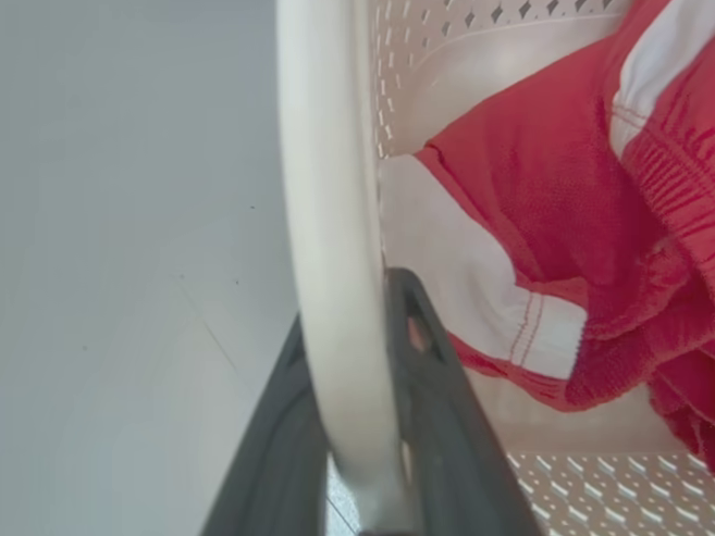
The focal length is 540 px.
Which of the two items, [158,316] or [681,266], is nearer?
[681,266]

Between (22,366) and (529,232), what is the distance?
0.270 meters

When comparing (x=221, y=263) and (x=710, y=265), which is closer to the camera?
(x=710, y=265)

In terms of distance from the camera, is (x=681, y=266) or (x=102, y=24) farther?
(x=102, y=24)

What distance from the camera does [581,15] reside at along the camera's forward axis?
0.211 metres

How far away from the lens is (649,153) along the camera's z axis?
0.146m

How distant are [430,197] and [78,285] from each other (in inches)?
8.52

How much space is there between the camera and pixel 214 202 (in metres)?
0.286

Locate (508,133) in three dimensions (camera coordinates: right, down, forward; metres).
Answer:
(0.051, -0.045, 0.174)

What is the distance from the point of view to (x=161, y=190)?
288 millimetres

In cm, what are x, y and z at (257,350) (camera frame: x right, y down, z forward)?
(-5.2, 4.2, 28.4)

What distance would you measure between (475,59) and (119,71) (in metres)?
0.199

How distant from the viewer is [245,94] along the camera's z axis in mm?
283

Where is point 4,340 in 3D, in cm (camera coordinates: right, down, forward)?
(-19.0, 3.9, 29.4)

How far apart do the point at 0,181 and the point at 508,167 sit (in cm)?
27.9

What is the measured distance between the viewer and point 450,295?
160mm

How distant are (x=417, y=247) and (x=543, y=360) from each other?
4.9 cm

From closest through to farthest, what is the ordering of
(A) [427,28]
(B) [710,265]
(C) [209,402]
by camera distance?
(B) [710,265], (A) [427,28], (C) [209,402]

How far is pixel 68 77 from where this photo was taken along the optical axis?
294mm

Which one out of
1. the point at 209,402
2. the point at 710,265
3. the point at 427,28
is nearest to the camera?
the point at 710,265

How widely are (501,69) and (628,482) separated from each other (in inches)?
6.56

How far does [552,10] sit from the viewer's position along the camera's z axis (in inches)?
8.21

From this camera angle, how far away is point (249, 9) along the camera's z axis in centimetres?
28.2
